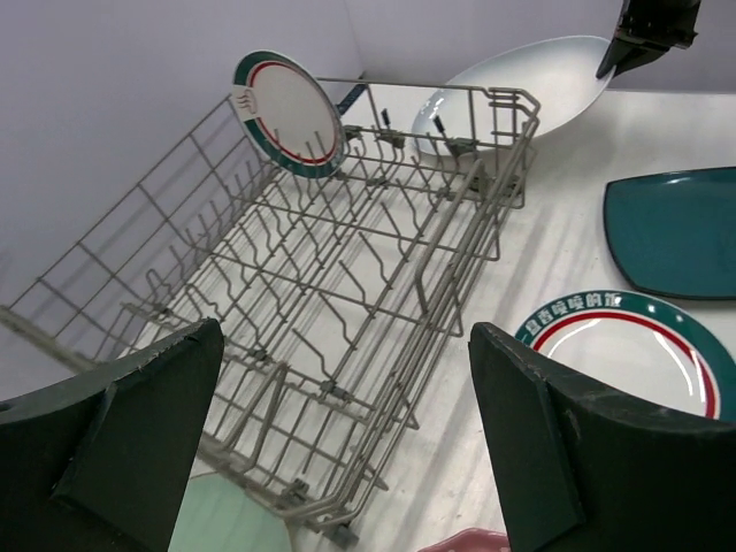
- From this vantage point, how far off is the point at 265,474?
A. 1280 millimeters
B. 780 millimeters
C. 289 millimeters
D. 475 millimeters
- D
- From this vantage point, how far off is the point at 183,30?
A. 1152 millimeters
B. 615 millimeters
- B
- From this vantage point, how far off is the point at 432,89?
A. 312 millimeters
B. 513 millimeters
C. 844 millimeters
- C
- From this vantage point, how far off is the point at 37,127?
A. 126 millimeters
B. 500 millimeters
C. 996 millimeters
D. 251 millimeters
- B
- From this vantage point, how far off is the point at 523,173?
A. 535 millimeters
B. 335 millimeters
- A
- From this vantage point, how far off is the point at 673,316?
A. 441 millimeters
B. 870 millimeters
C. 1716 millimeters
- A
